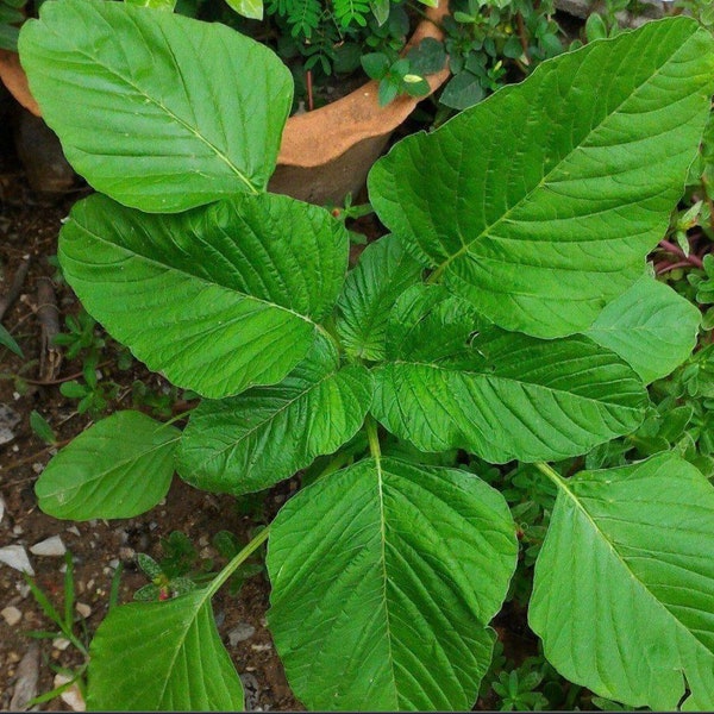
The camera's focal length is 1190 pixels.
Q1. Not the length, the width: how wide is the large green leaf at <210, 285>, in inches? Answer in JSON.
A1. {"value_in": 3.5}

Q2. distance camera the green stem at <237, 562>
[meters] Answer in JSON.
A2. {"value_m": 0.618}

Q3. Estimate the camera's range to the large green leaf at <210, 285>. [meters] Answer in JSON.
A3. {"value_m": 0.567}

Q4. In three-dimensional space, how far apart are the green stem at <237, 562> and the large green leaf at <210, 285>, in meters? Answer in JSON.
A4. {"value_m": 0.150}

